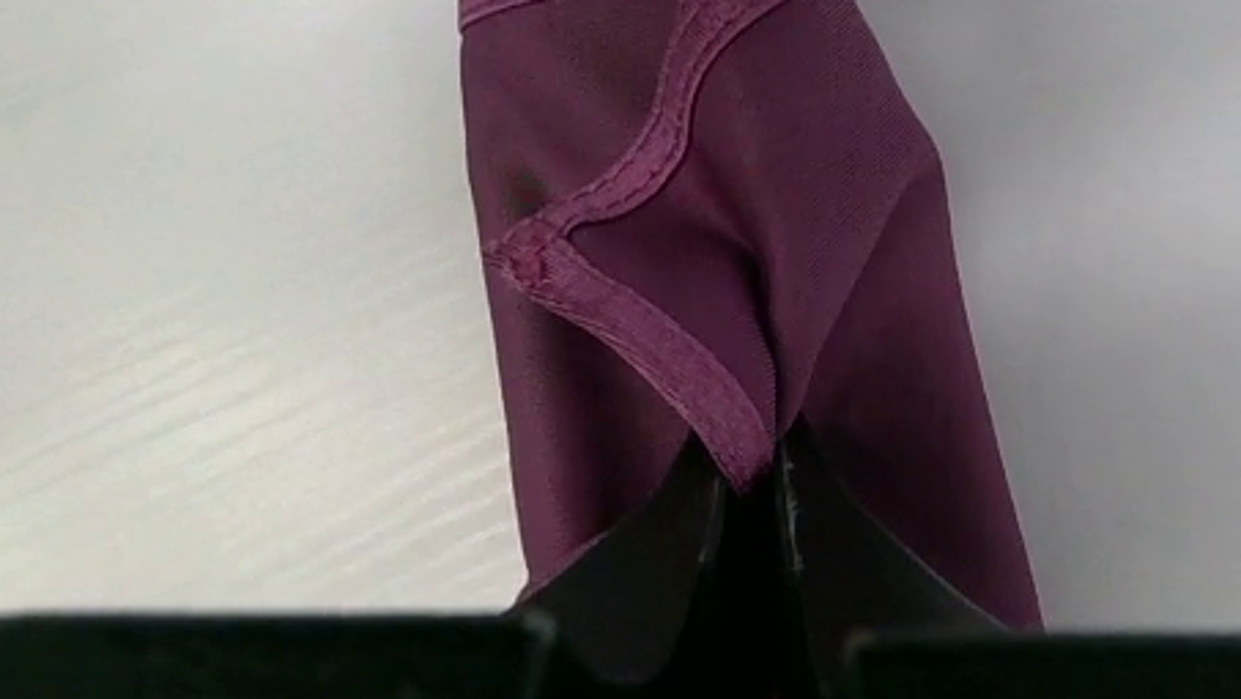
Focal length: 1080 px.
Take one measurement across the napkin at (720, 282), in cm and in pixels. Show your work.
Real size ~ 6.6 cm
Opposite edges: (493, 333), (948, 232)
Size in pixels = sqrt((948 - 493)**2 + (333 - 232)**2) = 466 px
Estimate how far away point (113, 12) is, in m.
0.204
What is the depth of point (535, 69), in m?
0.155
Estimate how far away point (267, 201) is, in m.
0.193
